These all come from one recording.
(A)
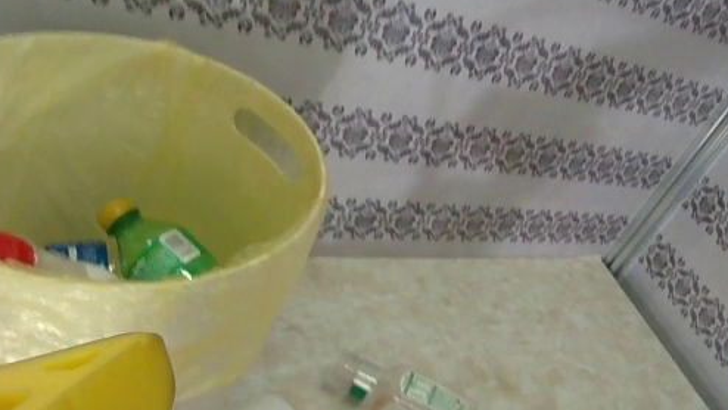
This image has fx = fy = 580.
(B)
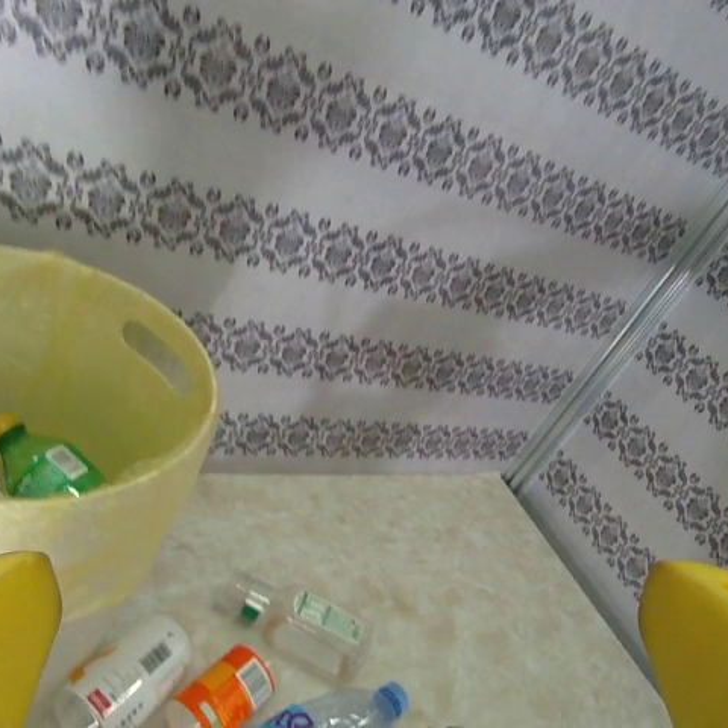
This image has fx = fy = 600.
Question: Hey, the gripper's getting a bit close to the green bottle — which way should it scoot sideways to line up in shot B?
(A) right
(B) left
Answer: B

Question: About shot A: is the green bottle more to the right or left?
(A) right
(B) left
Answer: B

